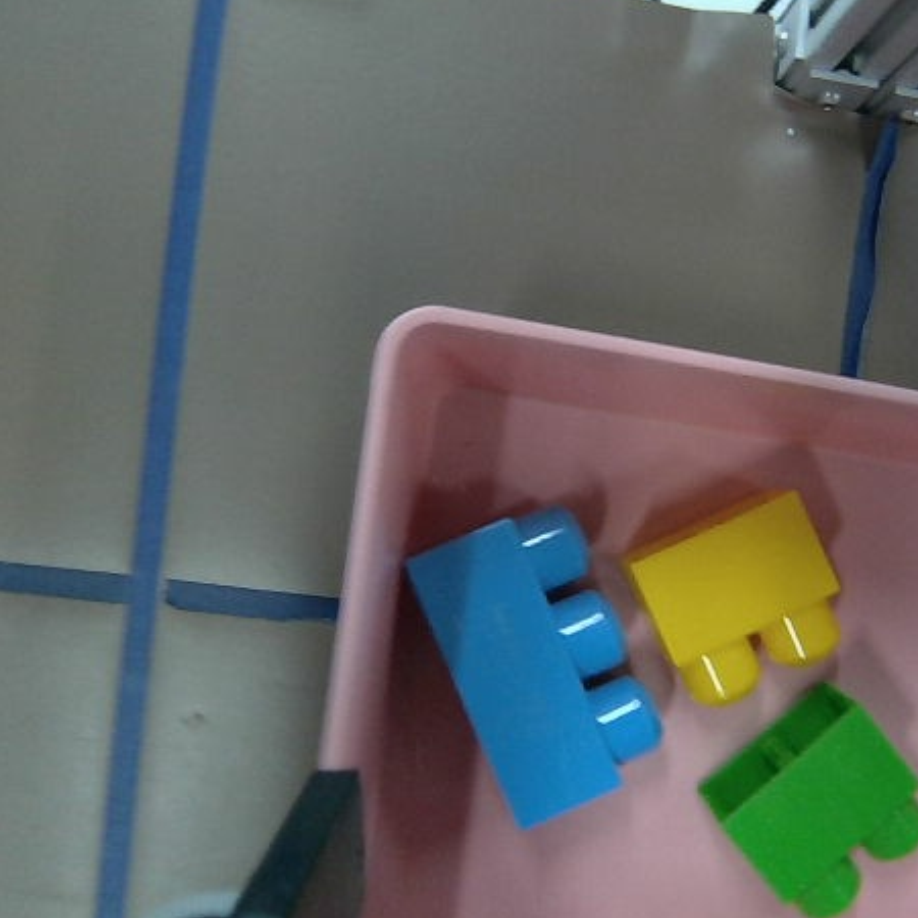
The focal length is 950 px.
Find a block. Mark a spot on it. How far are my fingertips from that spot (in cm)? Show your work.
Where the fingertips would meet: pixel (658, 781), depth ~ 16.0 cm
Block: pixel (523, 651), depth ~ 30.8 cm
Ahead = object depth - fingertip depth = 30.8 - 16.0 = 14.8 cm
Right of the fingertips ~ -3.2 cm
Down from the fingertips ~ 1.1 cm
Distance = sqrt(ahead**2 + right**2 + down**2) = sqrt(14.8**2 + (-3.2)**2 + 1.1**2) = 15.2 cm
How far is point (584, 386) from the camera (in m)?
0.301
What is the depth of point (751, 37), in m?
0.354
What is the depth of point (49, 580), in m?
0.324
